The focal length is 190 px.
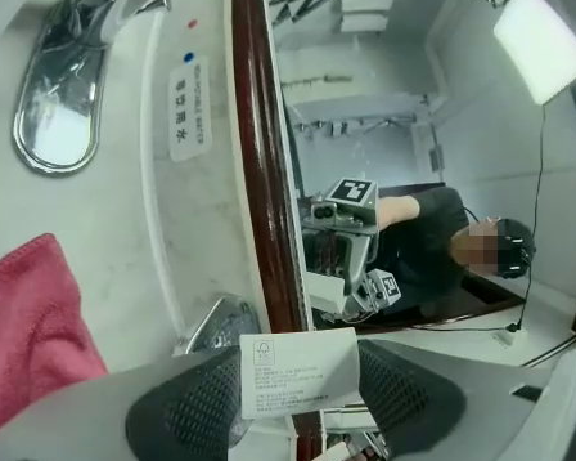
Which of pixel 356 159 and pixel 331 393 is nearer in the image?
pixel 331 393

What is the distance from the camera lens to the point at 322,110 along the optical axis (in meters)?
1.621

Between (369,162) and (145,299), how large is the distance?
2261 millimetres

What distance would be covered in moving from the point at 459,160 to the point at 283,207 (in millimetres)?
1986

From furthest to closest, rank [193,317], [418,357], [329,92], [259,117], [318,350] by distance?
1. [329,92]
2. [193,317]
3. [259,117]
4. [318,350]
5. [418,357]

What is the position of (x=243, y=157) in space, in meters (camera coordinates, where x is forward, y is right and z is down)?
(0.142, -0.033, -0.055)

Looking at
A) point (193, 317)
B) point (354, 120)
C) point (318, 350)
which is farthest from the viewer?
point (354, 120)

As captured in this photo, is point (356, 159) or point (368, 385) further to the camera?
point (356, 159)

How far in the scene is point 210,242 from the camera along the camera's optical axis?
0.154 meters

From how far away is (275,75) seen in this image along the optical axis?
0.139m

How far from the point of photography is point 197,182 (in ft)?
0.499

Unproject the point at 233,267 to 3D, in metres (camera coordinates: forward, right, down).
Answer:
(0.151, -0.044, 0.029)

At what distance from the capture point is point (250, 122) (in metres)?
0.139

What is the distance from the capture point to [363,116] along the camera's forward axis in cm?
174.4

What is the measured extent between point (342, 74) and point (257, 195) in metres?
1.836

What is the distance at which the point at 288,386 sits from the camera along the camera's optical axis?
73mm

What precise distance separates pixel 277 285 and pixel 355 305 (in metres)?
0.327

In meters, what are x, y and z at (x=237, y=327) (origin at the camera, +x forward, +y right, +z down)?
(0.135, -0.039, 0.073)

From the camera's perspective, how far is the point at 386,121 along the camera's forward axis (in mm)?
1806

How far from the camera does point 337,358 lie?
8.1 cm

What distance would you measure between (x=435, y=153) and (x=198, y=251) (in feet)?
7.277

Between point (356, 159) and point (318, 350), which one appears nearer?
point (318, 350)
